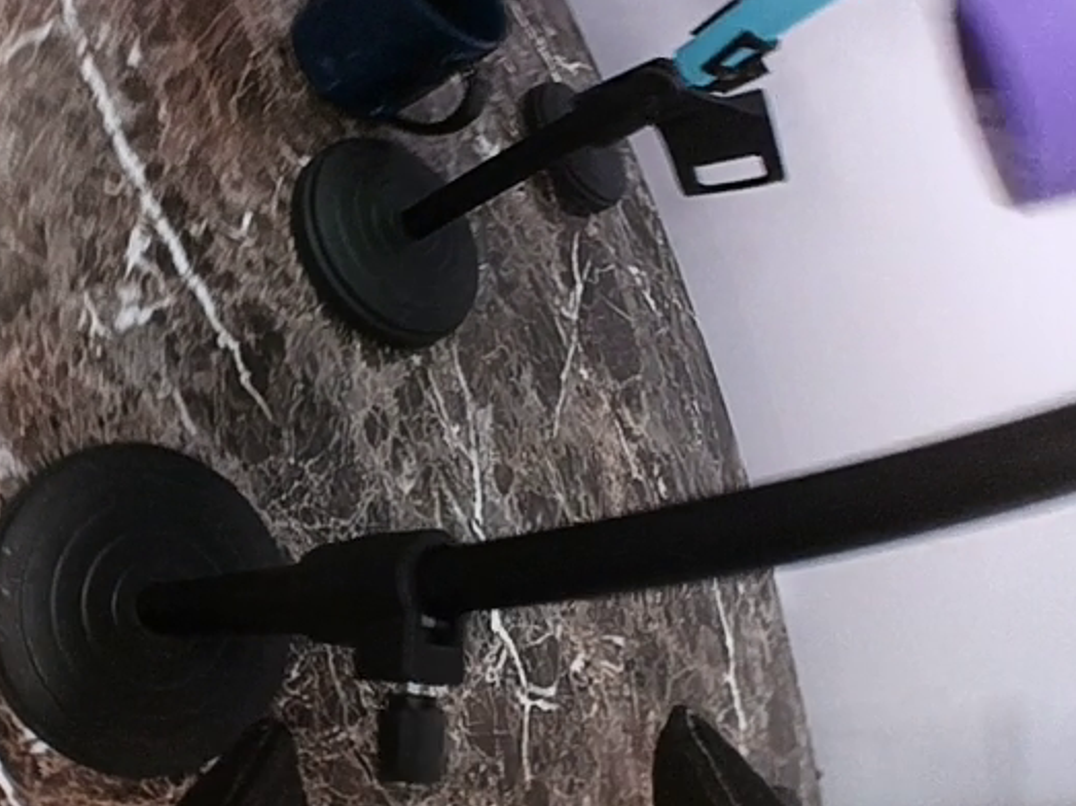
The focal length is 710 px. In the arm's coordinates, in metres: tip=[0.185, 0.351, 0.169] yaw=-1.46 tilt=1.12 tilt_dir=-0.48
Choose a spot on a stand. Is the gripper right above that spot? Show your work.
Stand: pixel (140, 601)
Spot straight below the gripper: (116, 691)
Error right in the image ≈ 0.003 m
Error up in the image ≈ 0.030 m
Image right, in the arm's axes = (cos(yaw), sin(yaw)) = (cos(-1.46), sin(-1.46)) = (0.111, -0.994)
Image up, in the arm's axes = (-sin(yaw), cos(yaw)) = (0.994, 0.111)
Move = error right × image right + error up × image up = 0.003 × (0.111, -0.994) + 0.030 × (0.994, 0.111) = (0.030, 0.000) m
New position = tip + move = (0.185, 0.351) + (0.030, 0.000) = (0.215, 0.351) m
Distance to move = √(0.030² + 0.000²) = 0.030 m
Lined up (within 0.02 m)? 0.030 ≥ 0.02, so no
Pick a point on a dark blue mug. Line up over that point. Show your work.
Dark blue mug: pixel (406, 15)
Spot straight below the gripper: (116, 691)
Error right in the image ≈ 0.047 m
Error up in the image ≈ 0.284 m
Image right, in the arm's axes = (cos(yaw), sin(yaw)) = (cos(-1.46), sin(-1.46)) = (0.111, -0.994)
Image up, in the arm's axes = (-sin(yaw), cos(yaw)) = (0.994, 0.111)
Move = error right × image right + error up × image up = 0.047 × (0.111, -0.994) + 0.284 × (0.994, 0.111) = (0.288, -0.015) m
New position = tip + move = (0.185, 0.351) + (0.288, -0.015) = (0.473, 0.336) m
Distance to move = √(0.288² + (-0.015)²) = 0.288 m
Lined up to begin with (within 0.02 m)? 0.288 ≥ 0.02, so no
